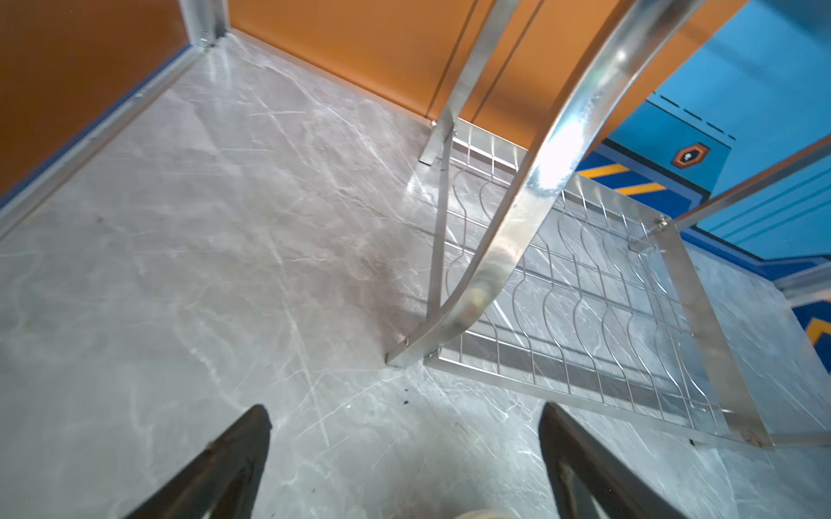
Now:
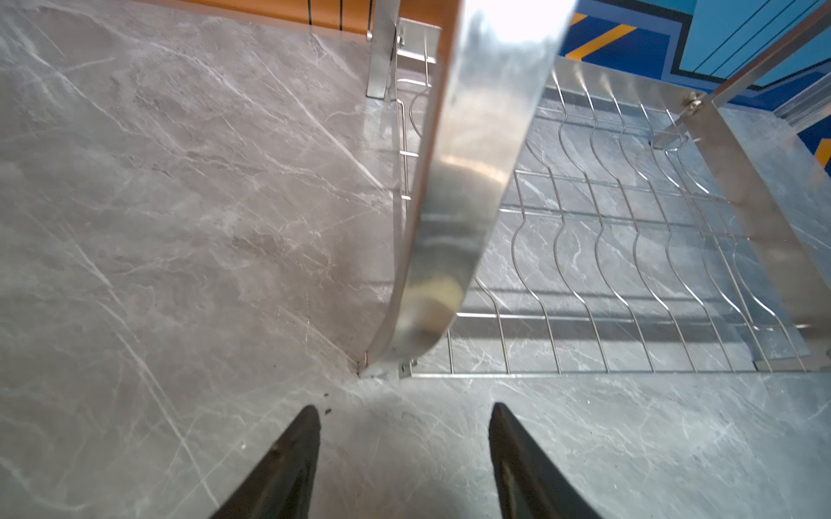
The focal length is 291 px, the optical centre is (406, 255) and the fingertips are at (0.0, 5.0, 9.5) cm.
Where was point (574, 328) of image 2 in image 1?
[551, 367]
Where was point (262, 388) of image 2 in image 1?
[366, 370]
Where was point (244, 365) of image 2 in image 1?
[357, 349]
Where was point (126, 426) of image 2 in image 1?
[279, 364]
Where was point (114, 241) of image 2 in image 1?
[288, 236]
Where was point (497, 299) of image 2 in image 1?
[497, 331]
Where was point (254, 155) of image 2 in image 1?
[381, 203]
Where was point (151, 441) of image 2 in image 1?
[292, 381]
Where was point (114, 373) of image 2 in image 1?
[276, 326]
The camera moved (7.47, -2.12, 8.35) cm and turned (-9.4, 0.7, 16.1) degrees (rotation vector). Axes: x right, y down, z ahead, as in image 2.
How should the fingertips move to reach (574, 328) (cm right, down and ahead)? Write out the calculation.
In image 1: (551, 367)
Lens distortion: small, but non-square pixels can throw off triangulation
Estimated depth ~ 25.2 cm
Right of the camera ~ 14.6 cm
Down from the camera ~ 6.0 cm
Offset = (right, down, depth) - fingertips = (14.6, 6.0, 25.2) - (0.0, 5.0, 9.5) = (14.6, 1.0, 15.7) cm
Would the fingertips close on that exact spot? no
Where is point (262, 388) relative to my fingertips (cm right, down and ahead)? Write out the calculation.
In image 1: (366, 370)
Lens distortion: small
Without the rotation = (366, 370) rotated by (9.4, -0.7, -16.1) degrees = (390, 325)
Shift in x = 390 - 262 = 128 px
Pixels from centre = 390 - 406 = -16 px
Depth = (focal length * move right - pixels from centre * move ahead) / shift = (291 * 7.47 - (-16) * 8.35) / 128 = (2173.77 - (-133.6)) / 128 = 2307.37 / 128 = 18.0 cm
Right of the camera ~ -8.9 cm
Down from the camera ~ 7.7 cm
Offset = (right, down, depth) - fingertips = (-8.9, 7.7, 18.0) - (0.0, 5.0, 9.5) = (-8.9, 2.7, 8.5) cm
Would the fingertips close on that exact spot? no
